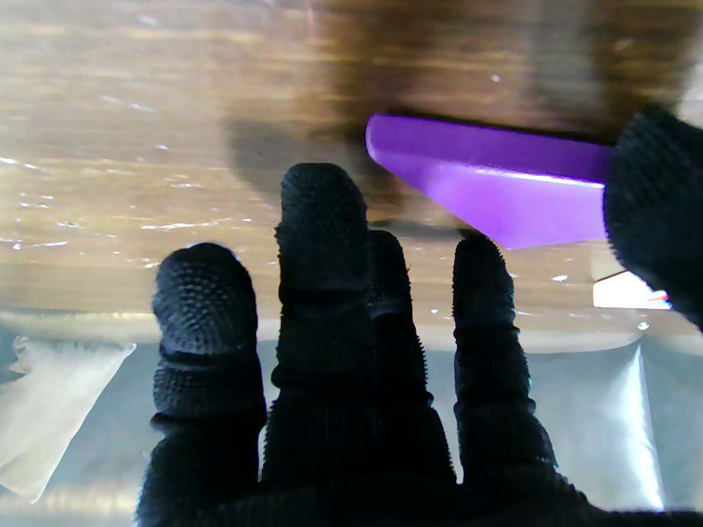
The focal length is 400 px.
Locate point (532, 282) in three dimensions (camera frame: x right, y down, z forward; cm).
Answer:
(9.6, 1.0, 20.8)

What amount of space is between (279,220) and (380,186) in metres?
0.041

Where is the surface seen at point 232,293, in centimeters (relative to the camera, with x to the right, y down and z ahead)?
(-2.5, 0.6, 8.5)

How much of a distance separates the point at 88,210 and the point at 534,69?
0.133 m

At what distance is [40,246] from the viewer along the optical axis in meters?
0.179

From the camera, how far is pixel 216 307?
0.083 m

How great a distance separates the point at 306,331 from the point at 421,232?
7.0 cm

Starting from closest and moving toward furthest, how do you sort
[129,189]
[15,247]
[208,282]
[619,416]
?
[208,282]
[129,189]
[15,247]
[619,416]

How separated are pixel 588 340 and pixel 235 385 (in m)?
0.474

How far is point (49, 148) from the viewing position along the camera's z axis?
0.092 metres

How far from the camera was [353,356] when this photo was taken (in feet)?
0.287

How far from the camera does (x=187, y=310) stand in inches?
3.22

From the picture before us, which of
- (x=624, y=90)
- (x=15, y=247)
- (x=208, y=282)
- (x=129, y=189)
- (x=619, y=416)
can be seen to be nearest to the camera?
(x=624, y=90)

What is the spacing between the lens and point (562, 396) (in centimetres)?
45.8

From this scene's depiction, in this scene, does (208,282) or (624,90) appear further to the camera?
(208,282)

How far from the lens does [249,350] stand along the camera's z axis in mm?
94

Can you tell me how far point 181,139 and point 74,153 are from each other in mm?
29

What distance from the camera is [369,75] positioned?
0.207 feet

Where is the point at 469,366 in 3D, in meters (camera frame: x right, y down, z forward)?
(0.038, 0.033, 0.126)

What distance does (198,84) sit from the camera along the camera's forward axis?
68 mm

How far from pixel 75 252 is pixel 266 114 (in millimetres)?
158

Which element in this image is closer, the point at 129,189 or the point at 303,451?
the point at 303,451
